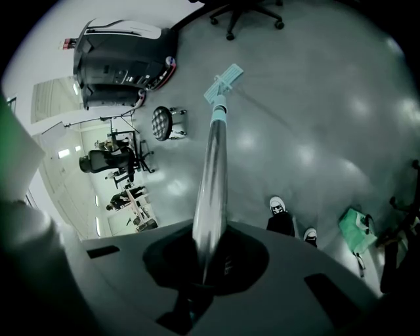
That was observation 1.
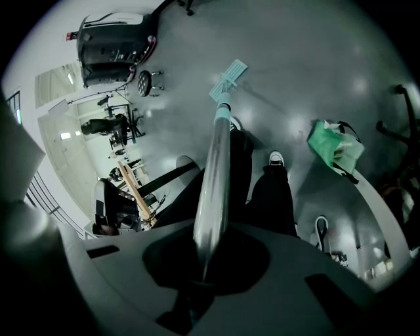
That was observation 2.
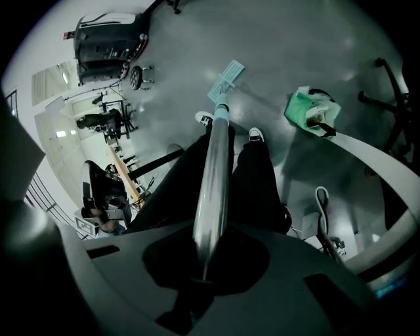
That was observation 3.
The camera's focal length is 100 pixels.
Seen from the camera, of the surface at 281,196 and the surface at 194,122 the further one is the surface at 194,122.
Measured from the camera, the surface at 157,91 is 100.1 cm away.
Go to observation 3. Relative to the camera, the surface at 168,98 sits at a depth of 96.9 cm.
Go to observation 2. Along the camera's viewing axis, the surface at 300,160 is 53.7 cm out.
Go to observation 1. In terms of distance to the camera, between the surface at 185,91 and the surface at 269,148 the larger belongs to the surface at 185,91.
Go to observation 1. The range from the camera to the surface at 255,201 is 74.5 cm.
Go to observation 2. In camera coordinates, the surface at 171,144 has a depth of 134.1 cm.
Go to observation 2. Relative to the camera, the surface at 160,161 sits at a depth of 185.2 cm.
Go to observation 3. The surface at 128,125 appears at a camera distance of 172.4 cm.
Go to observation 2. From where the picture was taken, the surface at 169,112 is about 109.7 cm away.
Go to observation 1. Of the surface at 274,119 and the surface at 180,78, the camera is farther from the surface at 180,78.
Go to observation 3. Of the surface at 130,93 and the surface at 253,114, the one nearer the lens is the surface at 253,114.
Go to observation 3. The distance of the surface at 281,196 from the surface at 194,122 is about 105.5 cm.
